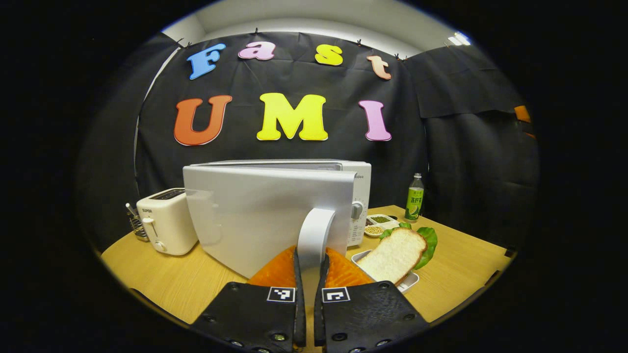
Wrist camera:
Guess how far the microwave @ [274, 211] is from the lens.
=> 14.2 cm
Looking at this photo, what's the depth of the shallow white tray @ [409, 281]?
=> 17.7 cm
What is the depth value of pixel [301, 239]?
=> 11.0 cm
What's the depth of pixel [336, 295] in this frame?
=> 5.8 cm
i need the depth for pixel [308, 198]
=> 13.1 cm
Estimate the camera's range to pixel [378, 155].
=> 83.8 cm
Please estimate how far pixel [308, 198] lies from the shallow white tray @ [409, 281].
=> 25.6 cm
